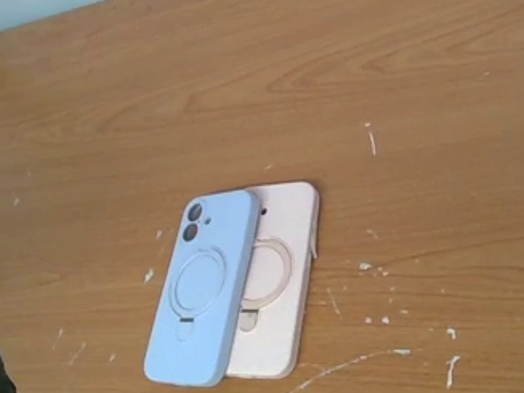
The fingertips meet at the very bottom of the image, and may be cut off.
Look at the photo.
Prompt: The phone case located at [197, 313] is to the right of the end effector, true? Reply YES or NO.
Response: NO

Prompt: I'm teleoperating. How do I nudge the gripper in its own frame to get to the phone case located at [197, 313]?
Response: left by 8.7 cm, down by 23.7 cm and forward by 28.9 cm

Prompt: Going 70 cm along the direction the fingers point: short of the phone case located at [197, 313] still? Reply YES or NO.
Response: NO

